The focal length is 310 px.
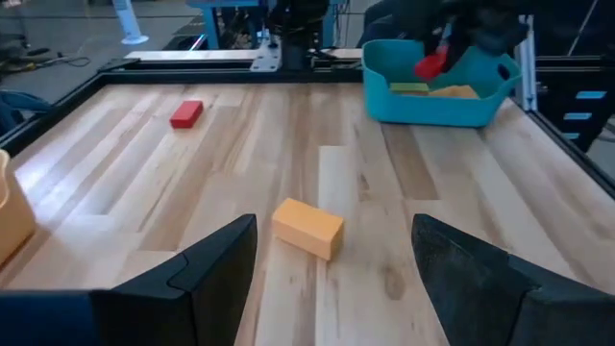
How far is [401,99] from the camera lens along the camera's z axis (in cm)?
41.8

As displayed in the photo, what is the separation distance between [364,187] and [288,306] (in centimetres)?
15.8

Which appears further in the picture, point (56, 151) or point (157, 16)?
point (157, 16)

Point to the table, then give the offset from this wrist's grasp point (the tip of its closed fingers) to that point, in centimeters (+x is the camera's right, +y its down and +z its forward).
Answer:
(442, 201), offset (13.2, 0.8, 22.2)

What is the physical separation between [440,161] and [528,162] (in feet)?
0.35

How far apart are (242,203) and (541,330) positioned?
30.3cm

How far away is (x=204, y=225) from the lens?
12.32 inches

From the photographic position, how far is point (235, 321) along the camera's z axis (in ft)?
0.28

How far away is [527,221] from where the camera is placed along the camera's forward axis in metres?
0.31

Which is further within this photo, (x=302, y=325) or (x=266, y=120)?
(x=266, y=120)

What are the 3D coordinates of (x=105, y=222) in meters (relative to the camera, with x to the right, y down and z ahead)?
(-0.210, 0.048, 0.318)

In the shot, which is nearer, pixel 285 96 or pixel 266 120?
pixel 266 120

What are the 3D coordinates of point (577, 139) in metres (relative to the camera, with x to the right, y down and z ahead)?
(0.531, -0.072, 0.611)

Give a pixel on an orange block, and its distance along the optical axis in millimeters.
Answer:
[307,228], 270 millimeters

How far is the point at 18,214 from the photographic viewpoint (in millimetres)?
285

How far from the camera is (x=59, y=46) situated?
3321mm

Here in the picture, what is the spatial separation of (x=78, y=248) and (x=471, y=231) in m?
0.38

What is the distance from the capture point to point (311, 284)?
26.1cm

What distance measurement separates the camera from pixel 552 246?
283 mm
